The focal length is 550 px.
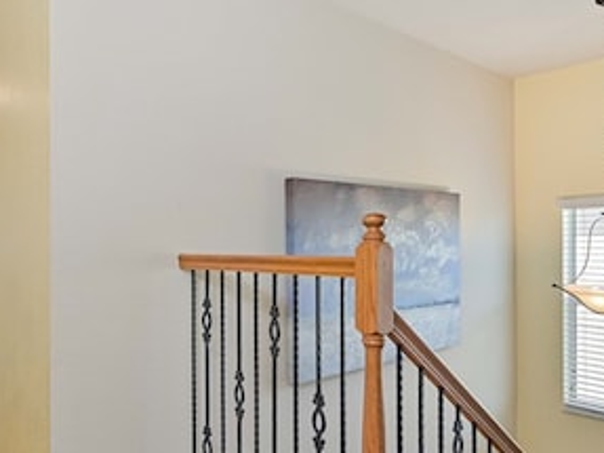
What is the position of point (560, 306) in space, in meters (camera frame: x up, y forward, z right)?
(-0.63, 4.37, 1.97)

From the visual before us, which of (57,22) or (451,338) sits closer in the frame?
(57,22)

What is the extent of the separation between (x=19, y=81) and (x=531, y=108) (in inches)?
150

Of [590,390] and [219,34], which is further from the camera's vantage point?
[590,390]

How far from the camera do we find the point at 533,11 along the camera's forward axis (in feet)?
11.1

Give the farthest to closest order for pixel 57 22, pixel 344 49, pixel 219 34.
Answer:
pixel 344 49 → pixel 219 34 → pixel 57 22

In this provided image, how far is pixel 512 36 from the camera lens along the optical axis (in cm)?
375

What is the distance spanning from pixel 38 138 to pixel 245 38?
1101mm

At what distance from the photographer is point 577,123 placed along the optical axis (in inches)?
171

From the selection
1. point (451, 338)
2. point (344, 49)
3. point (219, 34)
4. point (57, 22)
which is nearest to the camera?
point (57, 22)

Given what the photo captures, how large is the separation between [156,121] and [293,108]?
84cm

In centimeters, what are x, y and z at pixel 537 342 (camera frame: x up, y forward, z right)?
(-94, 447, 185)

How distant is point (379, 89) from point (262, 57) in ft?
3.17

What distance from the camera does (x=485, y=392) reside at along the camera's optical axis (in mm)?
4225

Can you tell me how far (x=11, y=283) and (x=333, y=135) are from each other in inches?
70.8

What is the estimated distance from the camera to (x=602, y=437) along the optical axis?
408cm

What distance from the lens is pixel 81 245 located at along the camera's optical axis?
203 cm

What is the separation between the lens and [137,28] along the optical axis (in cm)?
226

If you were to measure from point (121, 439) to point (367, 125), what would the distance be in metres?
2.20

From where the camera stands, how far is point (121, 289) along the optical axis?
6.98 ft

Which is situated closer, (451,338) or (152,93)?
(152,93)

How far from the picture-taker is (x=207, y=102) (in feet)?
8.16

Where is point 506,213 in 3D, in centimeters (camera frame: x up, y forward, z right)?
(8, 456, 161)
